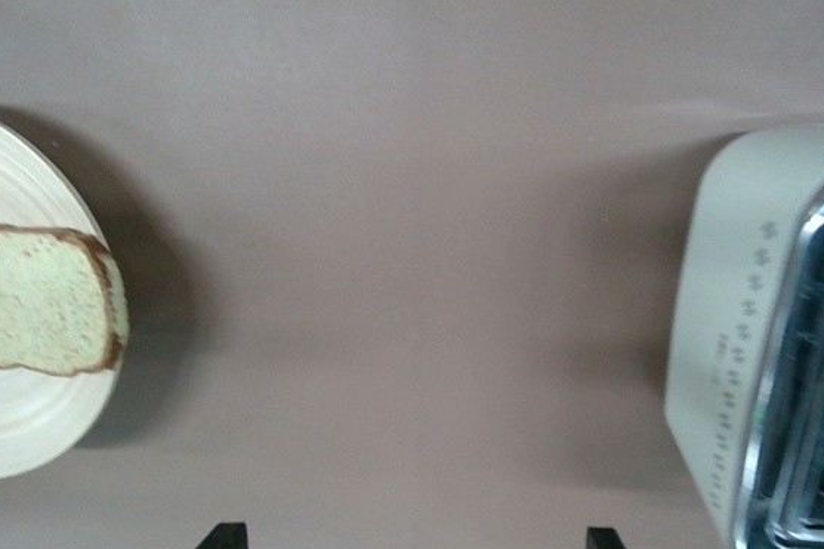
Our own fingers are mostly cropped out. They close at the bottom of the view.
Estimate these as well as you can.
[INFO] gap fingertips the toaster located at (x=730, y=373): 0.219 m
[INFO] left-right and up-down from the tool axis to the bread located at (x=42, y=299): left 0.317 m, up 0.051 m
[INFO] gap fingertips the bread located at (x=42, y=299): 0.437 m
